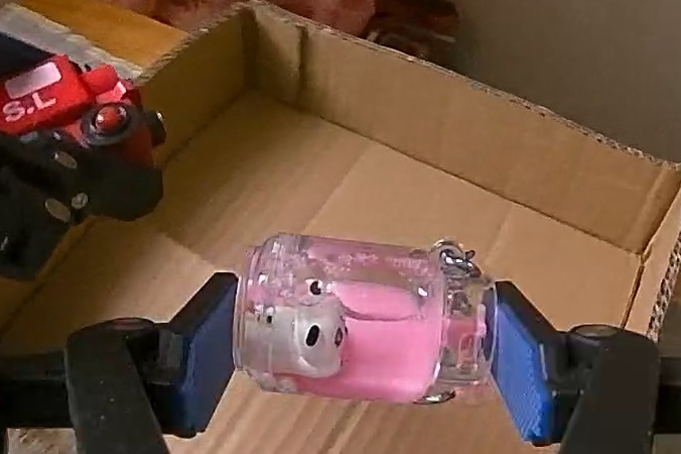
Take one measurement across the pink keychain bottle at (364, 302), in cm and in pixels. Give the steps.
True size ≈ 2.9 cm
Endpoints: (361, 398), (367, 243)
Size in pixels = √((367 − 361)² + (398 − 243)²) = 155 px
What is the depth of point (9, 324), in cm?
30.5
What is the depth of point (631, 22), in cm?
87.3
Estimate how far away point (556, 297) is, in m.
0.344
